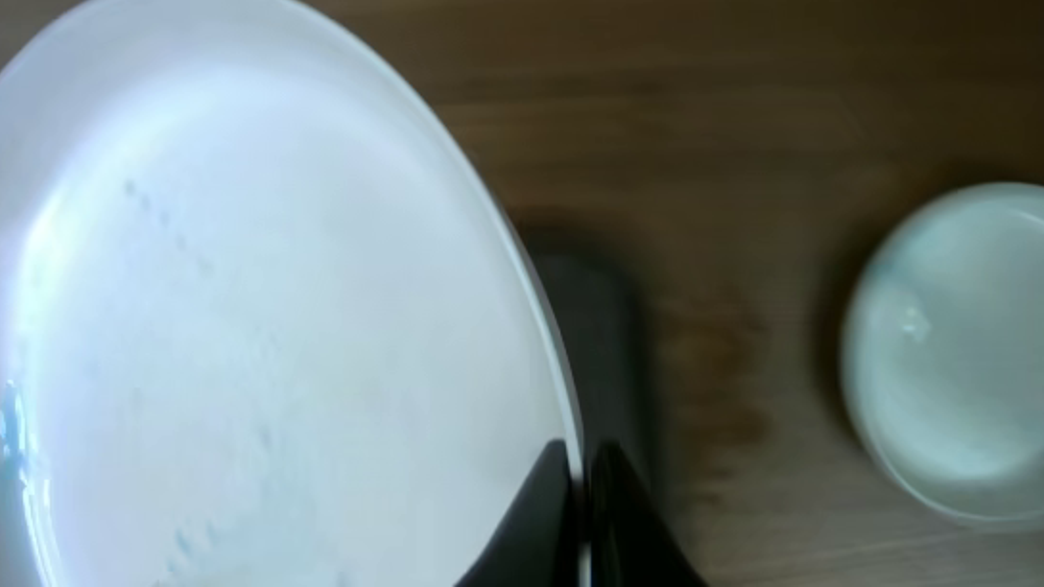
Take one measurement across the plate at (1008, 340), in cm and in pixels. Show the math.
Real size ≈ 19.3 cm
Edges: (1007, 185), (1007, 526)
Apparent size = 526 - 185 = 341 px
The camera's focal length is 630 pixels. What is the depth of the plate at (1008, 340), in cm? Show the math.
Distance from the camera = focal length · real size / apparent size = 630 · 19.3 / 341 = 35.7 cm
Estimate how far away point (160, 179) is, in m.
0.121
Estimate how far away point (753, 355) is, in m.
0.348
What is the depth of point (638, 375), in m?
0.342
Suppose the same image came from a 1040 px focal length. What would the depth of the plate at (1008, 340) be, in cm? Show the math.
Distance from the camera = focal length · real size / apparent size = 1040 · 19.3 / 341 = 58.9 cm
